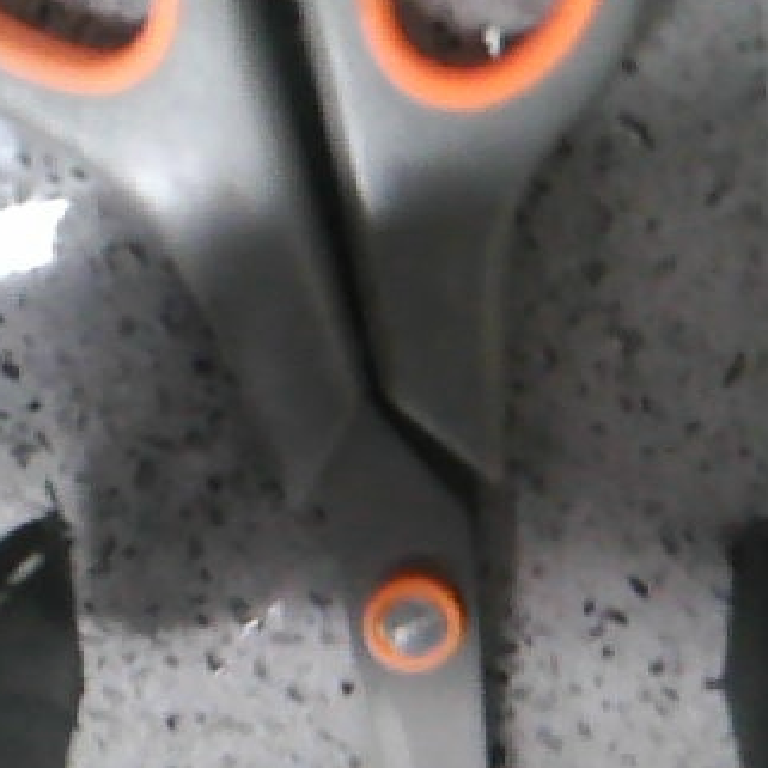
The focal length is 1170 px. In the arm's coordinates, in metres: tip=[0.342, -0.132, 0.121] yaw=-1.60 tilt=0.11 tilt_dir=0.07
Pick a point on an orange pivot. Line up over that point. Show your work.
Orange pivot: at (415, 620)
Spot straight below the gripper: (424, 579)
Error right in the picture: about -0.001 m
Error up in the picture: about -0.005 m
Picture right, in the arm's axes = (cos(yaw), sin(yaw)) = (cos(-1.60), sin(-1.60)) = (-0.029, -1.000)
Picture up, in the arm's axes = (-sin(yaw), cos(yaw)) = (1.000, -0.029)
Move = error right * picture right + error up * picture up = -0.001 * (-0.029, -1.000) + (-0.005) * (1.000, -0.029) = (-0.005, 0.001) m
Target = tip + move = (0.342, -0.132) + (-0.005, 0.001) = (0.337, -0.131) m
Distance to move = sqrt((-0.005)^2 + 0.001^2) = 0.005 m
Lined up before moving (within 0.02 m)? 0.005 < 0.02, so yes
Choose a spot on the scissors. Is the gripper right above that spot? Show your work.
Scissors: at (340, 216)
Spot straight below the gripper: (424, 579)
Error right in the picture: about -0.007 m
Error up in the picture: about 0.039 m
Picture right, in the arm's axes = (cos(yaw), sin(yaw)) = (cos(-1.60), sin(-1.60)) = (-0.029, -1.000)
Picture up, in the arm's axes = (-sin(yaw), cos(yaw)) = (1.000, -0.029)
Move = error right * picture right + error up * picture up = -0.007 * (-0.029, -1.000) + 0.039 * (1.000, -0.029) = (0.039, 0.006) m
Target = tip + move = (0.342, -0.132) + (0.039, 0.006) = (0.381, -0.126) m
Distance to move = sqrt(0.039^2 + 0.006^2) = 0.039 m
Lined up (within 0.02 m)? 0.039 >= 0.02, so no
